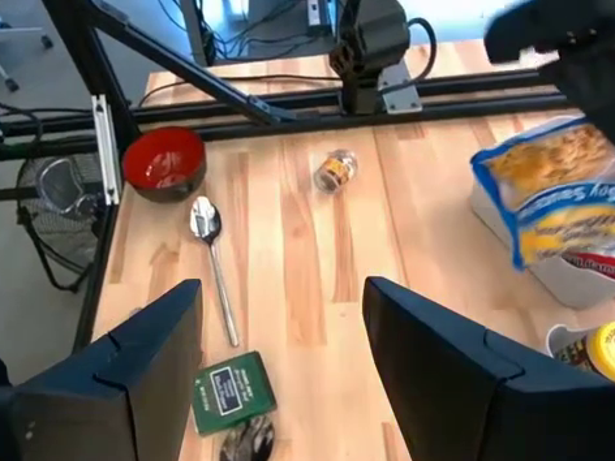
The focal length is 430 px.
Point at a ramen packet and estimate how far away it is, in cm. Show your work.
Location: (576, 193)
Edge pixels: (565, 117), (591, 245)
Size in pixels = √((591 − 565)² + (245 − 117)²) = 131 px
Real size ≈ 13.0 cm
Depth = focal length × real size / size in pixels = 430 × 13.0 / 131 = 42.7 cm
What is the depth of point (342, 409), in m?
0.425
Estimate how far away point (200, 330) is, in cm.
10.2
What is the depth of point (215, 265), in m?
0.533
